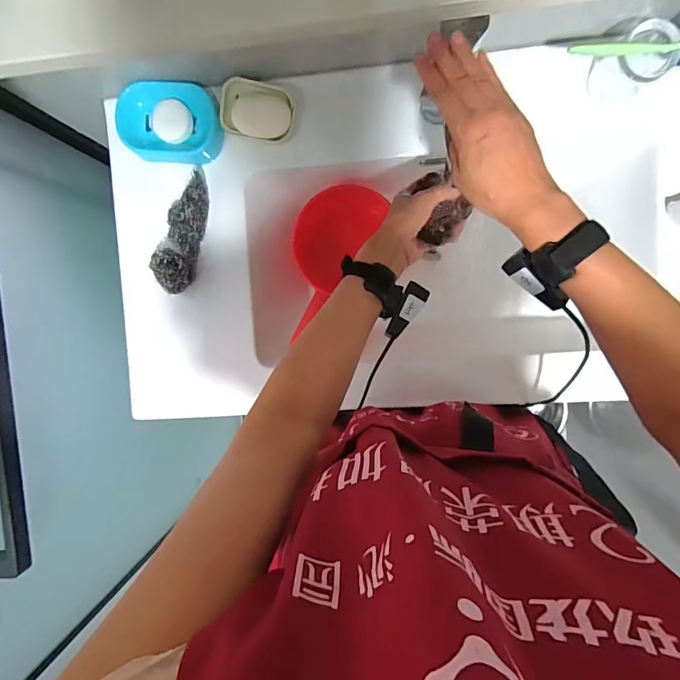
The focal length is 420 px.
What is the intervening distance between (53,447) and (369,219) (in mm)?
572

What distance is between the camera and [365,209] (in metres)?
0.654

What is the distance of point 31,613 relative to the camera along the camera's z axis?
578 millimetres

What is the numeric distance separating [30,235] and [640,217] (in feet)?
2.803

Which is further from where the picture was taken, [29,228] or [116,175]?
[116,175]

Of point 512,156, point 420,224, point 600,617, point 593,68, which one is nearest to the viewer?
point 600,617

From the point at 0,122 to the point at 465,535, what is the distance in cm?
76.8

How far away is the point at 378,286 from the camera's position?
1.550ft

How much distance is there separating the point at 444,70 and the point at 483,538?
0.409m

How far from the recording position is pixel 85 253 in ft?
2.120

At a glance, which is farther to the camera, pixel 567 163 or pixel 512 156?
pixel 567 163

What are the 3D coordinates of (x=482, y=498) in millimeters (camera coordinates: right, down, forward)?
(95, 106, 279)

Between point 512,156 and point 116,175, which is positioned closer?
point 512,156

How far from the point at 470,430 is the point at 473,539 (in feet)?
0.727

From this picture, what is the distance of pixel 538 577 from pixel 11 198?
0.730m

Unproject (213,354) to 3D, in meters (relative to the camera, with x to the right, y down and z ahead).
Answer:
(-0.214, 0.025, 0.709)

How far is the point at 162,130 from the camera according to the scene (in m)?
0.609

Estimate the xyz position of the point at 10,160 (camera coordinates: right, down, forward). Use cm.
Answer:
(-46.4, -25.3, 59.0)

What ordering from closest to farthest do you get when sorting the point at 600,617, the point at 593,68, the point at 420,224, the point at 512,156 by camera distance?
1. the point at 600,617
2. the point at 512,156
3. the point at 420,224
4. the point at 593,68

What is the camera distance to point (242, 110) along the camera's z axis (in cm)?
61.2

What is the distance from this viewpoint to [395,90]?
63.3 centimetres

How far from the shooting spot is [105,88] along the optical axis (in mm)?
643

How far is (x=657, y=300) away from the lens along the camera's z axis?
0.336 metres
